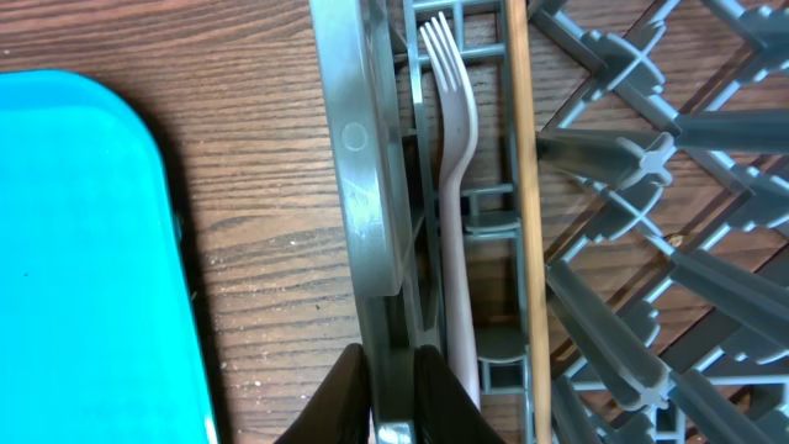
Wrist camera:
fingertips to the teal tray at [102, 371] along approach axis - 0.091 m
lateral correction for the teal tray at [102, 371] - left
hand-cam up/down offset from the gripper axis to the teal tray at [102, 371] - down 0.096 m
